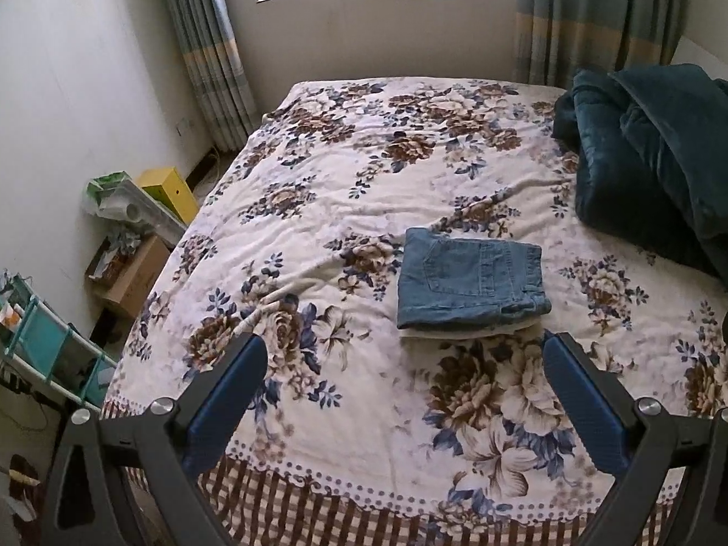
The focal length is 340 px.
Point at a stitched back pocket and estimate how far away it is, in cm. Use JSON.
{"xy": [457, 265], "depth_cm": 66.9}
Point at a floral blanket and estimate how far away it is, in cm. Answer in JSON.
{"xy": [380, 451], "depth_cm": 49.5}
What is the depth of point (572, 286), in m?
0.698
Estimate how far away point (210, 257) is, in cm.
83.0
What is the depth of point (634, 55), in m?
1.191
